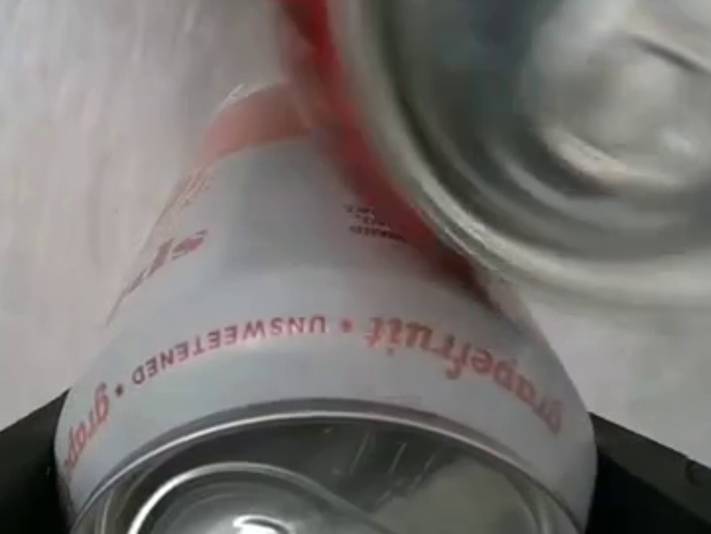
Looking through the camera, the surface at (207, 507) is about 2.5 inches away.
Of the surface at (42, 138) and the surface at (485, 280), the camera is closer to the surface at (485, 280).
Seen from the camera, the surface at (241, 456) lies at a depth of 2.4 inches.
Measured from the camera, the surface at (134, 322) is 2.9 inches away.
From where the picture was taken, the surface at (392, 233) is about 3.2 inches away.
